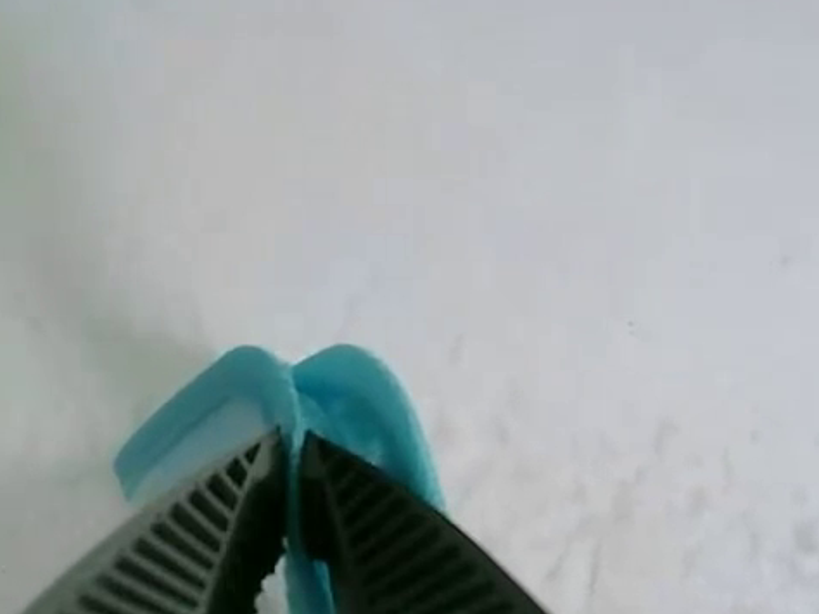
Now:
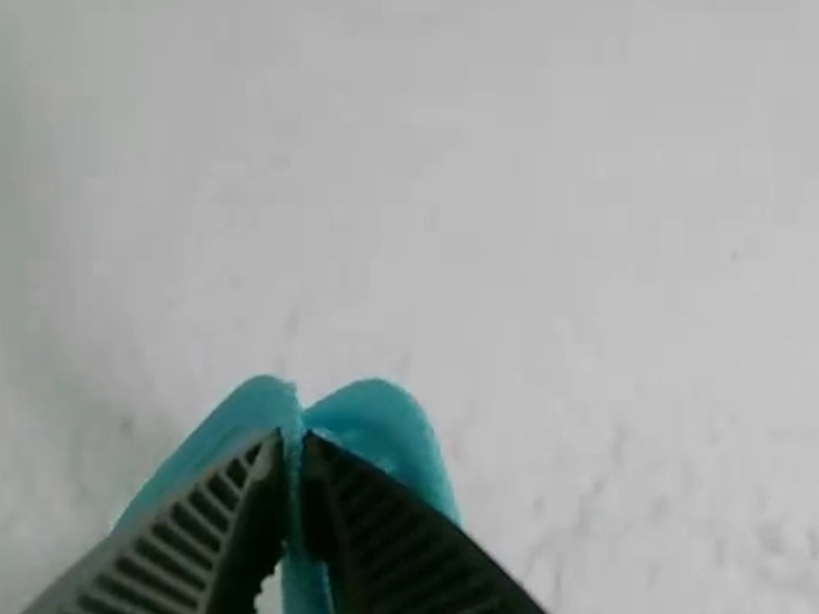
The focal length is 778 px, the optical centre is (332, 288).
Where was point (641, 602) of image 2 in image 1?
[674, 593]
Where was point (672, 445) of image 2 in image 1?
[711, 441]
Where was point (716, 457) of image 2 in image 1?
[754, 454]
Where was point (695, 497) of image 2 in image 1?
[731, 493]
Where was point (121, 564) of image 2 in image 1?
on the gripper
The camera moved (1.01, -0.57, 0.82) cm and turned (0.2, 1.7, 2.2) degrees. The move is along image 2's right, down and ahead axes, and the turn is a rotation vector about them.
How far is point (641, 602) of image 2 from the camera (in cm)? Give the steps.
Match in image 1: (674, 593)
Lens distortion: small
With the camera's turn undone = (674, 593) rotated by (-0.2, -1.7, -2.2) degrees = (659, 579)
Parallax in y = 579 − 602 = -23 px
Pixels from centre = 579 − 288 = 291 px
Depth = (focal length × move down − pixels from centre × move ahead) / parallax = (778 × (-0.57) − 291 × 0.82) / (-23) = (-443.46 − 238.62) / (-23) = -682.08 / (-23) = 29.7 cm
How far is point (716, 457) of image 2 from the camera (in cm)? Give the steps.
Match in image 1: (754, 454)
Lens distortion: small
With the camera's turn undone = (754, 454) rotated by (-0.2, -1.7, -2.2) degrees = (731, 439)
Parallax in y = 439 − 457 = -18 px
Pixels from centre = 439 − 288 = 151 px
Depth = (focal length × move down − pixels from centre × move ahead) / parallax = (778 × (-0.57) − 151 × 0.82) / (-18) = (-443.46 − 123.82) / (-18) = -567.28 / (-18) = 31.5 cm
